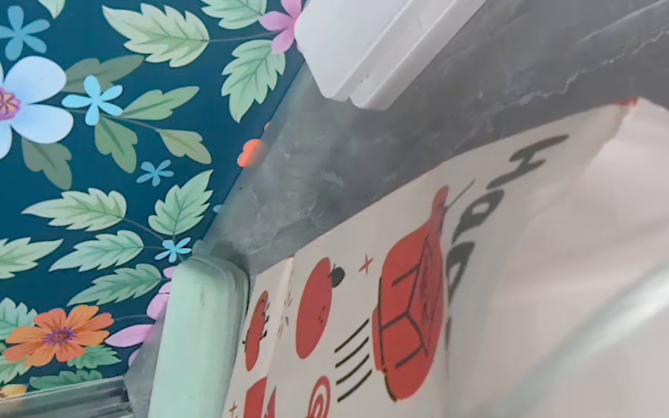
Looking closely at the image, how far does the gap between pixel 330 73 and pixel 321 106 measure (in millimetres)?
87

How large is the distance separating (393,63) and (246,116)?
0.639 feet

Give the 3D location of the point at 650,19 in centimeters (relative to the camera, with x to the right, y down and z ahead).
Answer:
(16.5, -9.3, 25.3)

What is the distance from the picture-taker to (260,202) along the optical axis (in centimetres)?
50.0

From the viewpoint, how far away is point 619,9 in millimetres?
266

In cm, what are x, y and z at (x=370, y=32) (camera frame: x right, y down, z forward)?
(2.4, -10.2, 33.4)

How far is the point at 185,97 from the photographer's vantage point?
18.64 inches

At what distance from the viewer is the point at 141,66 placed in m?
0.439

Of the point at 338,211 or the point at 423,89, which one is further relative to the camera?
the point at 338,211

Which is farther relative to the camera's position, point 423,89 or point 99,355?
point 99,355

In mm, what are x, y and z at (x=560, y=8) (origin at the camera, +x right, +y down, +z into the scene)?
(131, -110, 292)

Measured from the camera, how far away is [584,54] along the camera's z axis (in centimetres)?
28.1

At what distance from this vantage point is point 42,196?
1.591 feet

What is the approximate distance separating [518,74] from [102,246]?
40.2 cm

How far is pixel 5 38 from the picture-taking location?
1.285 ft

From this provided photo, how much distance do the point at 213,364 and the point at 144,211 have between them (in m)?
0.147

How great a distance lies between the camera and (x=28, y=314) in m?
0.570

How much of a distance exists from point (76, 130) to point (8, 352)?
25.0cm

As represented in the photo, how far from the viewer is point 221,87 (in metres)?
0.479

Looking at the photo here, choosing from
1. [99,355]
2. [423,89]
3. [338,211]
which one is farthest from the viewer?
[99,355]

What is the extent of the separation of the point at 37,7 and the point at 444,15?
0.831ft

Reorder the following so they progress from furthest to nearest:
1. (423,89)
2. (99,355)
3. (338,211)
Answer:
(99,355)
(338,211)
(423,89)
